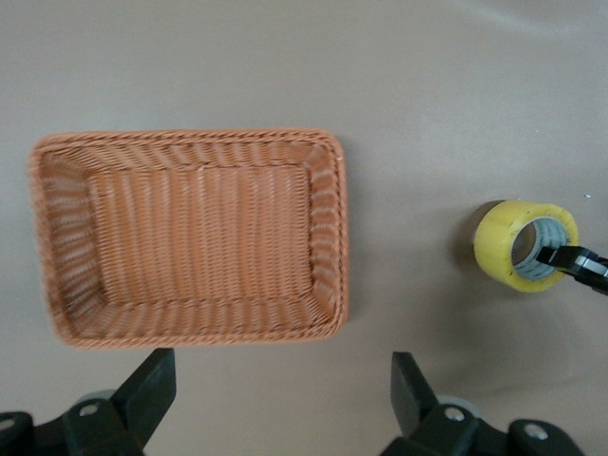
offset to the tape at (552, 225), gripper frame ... 31.2 centimeters right, 4.5 centimeters up, 29.2 centimeters forward
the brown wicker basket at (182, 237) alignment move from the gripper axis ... 14.9 centimeters left, 2.9 centimeters up
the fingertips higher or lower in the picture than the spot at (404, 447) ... higher
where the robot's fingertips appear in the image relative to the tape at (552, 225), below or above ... below
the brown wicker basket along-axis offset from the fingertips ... 31.0 centimeters
